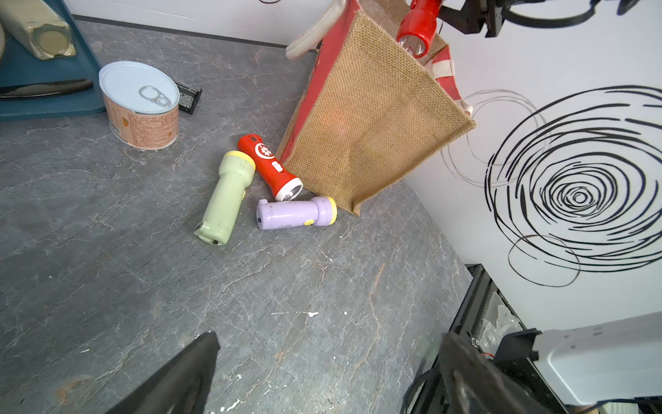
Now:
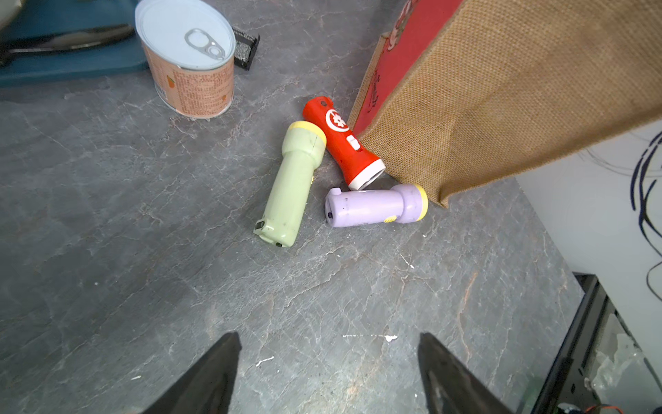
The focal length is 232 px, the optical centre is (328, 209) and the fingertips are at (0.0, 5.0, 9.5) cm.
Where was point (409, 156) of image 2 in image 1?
[323, 176]
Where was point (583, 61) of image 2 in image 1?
[403, 113]
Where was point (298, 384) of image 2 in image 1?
[232, 352]
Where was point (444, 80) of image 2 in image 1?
[334, 123]
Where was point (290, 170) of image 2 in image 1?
[224, 185]
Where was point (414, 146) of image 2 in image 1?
[325, 169]
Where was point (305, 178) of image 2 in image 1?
[237, 192]
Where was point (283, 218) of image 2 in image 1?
[217, 220]
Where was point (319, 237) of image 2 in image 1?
[251, 238]
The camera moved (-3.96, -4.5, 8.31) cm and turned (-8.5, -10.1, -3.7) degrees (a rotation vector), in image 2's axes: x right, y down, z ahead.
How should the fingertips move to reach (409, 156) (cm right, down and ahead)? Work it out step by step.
In image 1: (323, 176)
Lens distortion: small
With the camera's turn undone = (323, 176) rotated by (8.5, 10.1, 3.7) degrees = (368, 140)
Parallax in x = 368 − 409 = -41 px
Pixels from centre = 368 − 328 = 40 px
Depth = (focal length × move right − pixels from centre × move ahead) ÷ parallax = (232 × (-3.96) − 40 × 8.31) ÷ (-41) = (-918.72 − 332.4) ÷ (-41) = -1251.12 ÷ (-41) = 30.5 cm
Right of the camera ≈ 10.7 cm
Down from the camera ≈ -6.6 cm
From the fingertips = (right, down, depth) − fingertips = (10.7, -6.6, 30.5) − (0.0, 5.0, 9.5) = (10.7, -11.6, 21.0) cm
If I closed now, would that point be between the fingertips? no
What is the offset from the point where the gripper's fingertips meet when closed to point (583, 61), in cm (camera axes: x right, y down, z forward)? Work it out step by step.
In image 1: (403, 113)
Lens distortion: small
With the camera's turn undone = (403, 113) rotated by (8.5, 10.1, 3.7) degrees = (468, 67)
Parallax in x = 468 − 583 = -115 px
Pixels from centre = 468 − 328 = 140 px
Depth = (focal length × move right − pixels from centre × move ahead) ÷ parallax = (232 × (-3.96) − 140 × 8.31) ÷ (-115) = (-918.72 − 1163.4) ÷ (-115) = -2082.12 ÷ (-115) = 18.1 cm
Right of the camera ≈ 19.9 cm
Down from the camera ≈ -10.8 cm
From the fingertips = (right, down, depth) − fingertips = (19.9, -10.8, 18.1) − (0.0, 5.0, 9.5) = (19.9, -15.8, 8.6) cm
If I closed now, would that point be between the fingertips? no
